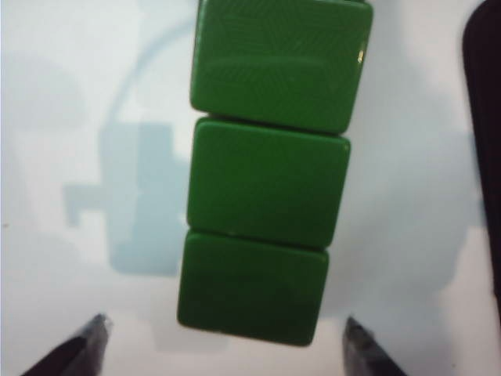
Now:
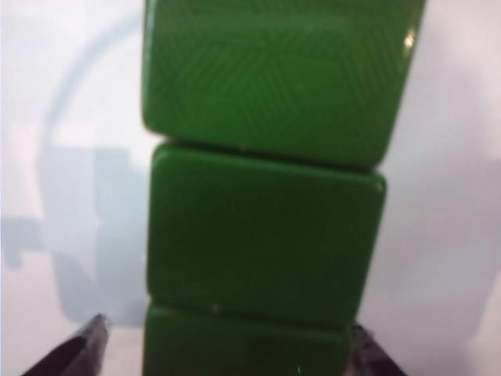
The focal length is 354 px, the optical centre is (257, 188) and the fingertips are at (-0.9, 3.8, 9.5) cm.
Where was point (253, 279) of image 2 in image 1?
[260, 212]
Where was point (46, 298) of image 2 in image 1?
[97, 252]
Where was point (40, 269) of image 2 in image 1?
[94, 228]
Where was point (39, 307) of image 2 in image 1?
[91, 260]
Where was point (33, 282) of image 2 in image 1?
[88, 238]
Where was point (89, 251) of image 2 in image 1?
[131, 216]
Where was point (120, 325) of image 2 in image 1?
[155, 275]
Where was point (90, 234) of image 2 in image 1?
[132, 203]
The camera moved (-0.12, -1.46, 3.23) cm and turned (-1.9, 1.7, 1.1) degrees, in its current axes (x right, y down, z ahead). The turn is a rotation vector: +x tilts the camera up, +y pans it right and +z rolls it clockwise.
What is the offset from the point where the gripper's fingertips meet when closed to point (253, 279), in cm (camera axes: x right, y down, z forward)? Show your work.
In image 1: (260, 212)
Lens distortion: small
Without the rotation = (260, 212) rotated by (1.9, -1.7, -1.1) degrees = (250, 200)
Shift in y = 200 - 279 = -79 px
Pixels from centre = 200 - 188 = 12 px
Depth = (focal length * move down - pixels from centre * move ahead) / shift = (354 * (-1.46) - 12 * 3.23) / (-79) = (-516.84 - 38.76) / (-79) = -555.6 / (-79) = 7.0 cm
Right of the camera = (x - centre x) * depth / focal length = (253 - 257) * 7.0 / 354 = -0.1 cm
Down from the camera = (y - centre y) * depth / focal length = (279 - 188) * 7.0 / 354 = 1.8 cm
Offset = (right, down, depth) - fingertips = (-0.1, 1.8, 7.0) - (-0.9, 3.8, 9.5) = (0.8, -2.0, -2.5) cm
Is that point where the fingertips would close? no
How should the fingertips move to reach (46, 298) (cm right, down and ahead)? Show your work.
In image 1: (97, 252)
Lens distortion: small
Without the rotation = (97, 252) rotated by (1.9, -1.7, -1.1) degrees = (86, 244)
Shift in y = 244 - 298 = -54 px
Pixels from centre = 244 - 188 = 56 px
Depth = (focal length * move down - pixels from centre * move ahead) / shift = (354 * (-1.46) - 56 * 3.23) / (-54) = (-516.84 - 180.88) / (-54) = -697.72 / (-54) = 12.9 cm
Right of the camera = (x - centre x) * depth / focal length = (46 - 257) * 12.9 / 354 = -7.7 cm
Down from the camera = (y - centre y) * depth / focal length = (298 - 188) * 12.9 / 354 = 4.0 cm
Offset = (right, down, depth) - fingertips = (-7.7, 4.0, 12.9) - (-0.9, 3.8, 9.5) = (-6.8, 0.2, 3.4) cm
Is that point where the fingertips would close? no
